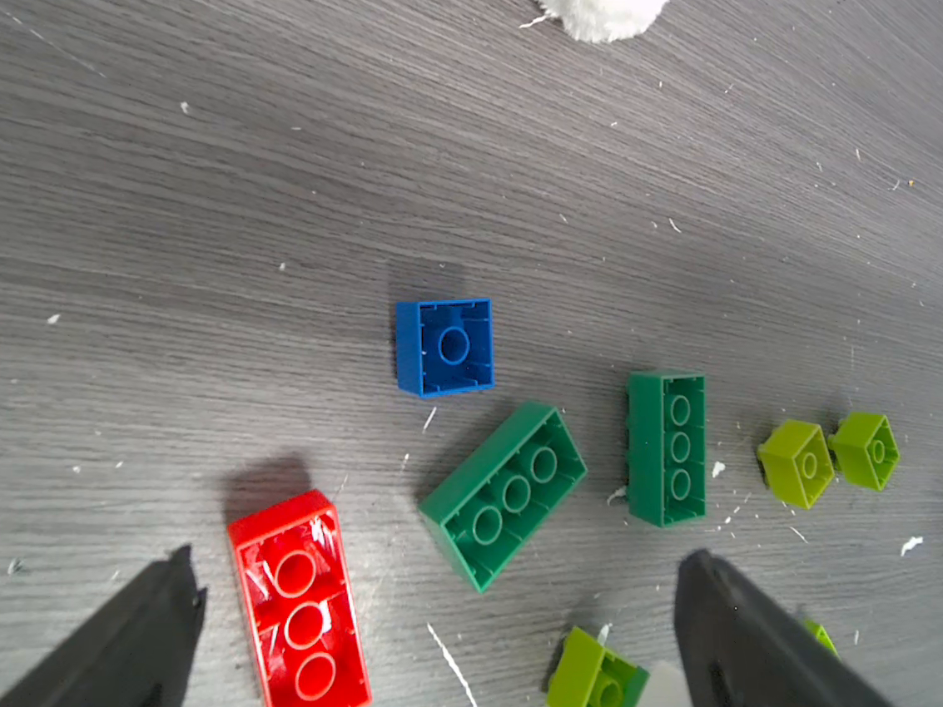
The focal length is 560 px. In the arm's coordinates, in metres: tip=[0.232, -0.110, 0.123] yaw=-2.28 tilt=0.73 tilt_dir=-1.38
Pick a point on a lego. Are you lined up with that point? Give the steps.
Lego: at (504, 494)
Spot straight below the gripper: (270, 462)
Offset right in the picture ≈ 0.089 m
Offset up in the picture ≈ -0.019 m
Picture right, in the arm's axes = (cos(yaw), sin(yaw)) = (cos(-2.28), sin(-2.28)) = (-0.651, -0.759)
Picture up, in the arm's axes = (-sin(yaw), cos(yaw)) = (0.759, -0.651)
Move = offset right × picture right + offset up × picture up = 0.089 × (-0.651, -0.759) + (-0.019) × (0.759, -0.651) = (-0.072, -0.055) m
New position = tip + move = (0.232, -0.110) + (-0.072, -0.055) = (0.160, -0.165) m
Distance to move = √((-0.072)² + (-0.055)²) = 0.091 m
Lined up (within 0.02 m)? 0.091 ≥ 0.02, so no
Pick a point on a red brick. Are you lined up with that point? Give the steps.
Red brick: at (300, 618)
Spot straight below the gripper: (270, 462)
Offset right in the picture ≈ 0.007 m
Offset up in the picture ≈ -0.045 m
Picture right, in the arm's axes = (cos(yaw), sin(yaw)) = (cos(-2.28), sin(-2.28)) = (-0.651, -0.759)
Picture up, in the arm's axes = (-sin(yaw), cos(yaw)) = (0.759, -0.651)
Move = offset right × picture right + offset up × picture up = 0.007 × (-0.651, -0.759) + (-0.045) × (0.759, -0.651) = (-0.039, 0.024) m
New position = tip + move = (0.232, -0.110) + (-0.039, 0.024) = (0.193, -0.086) m
Distance to move = √((-0.039)² + 0.024²) = 0.046 m
Lined up (within 0.02 m)? 0.046 ≥ 0.02, so no
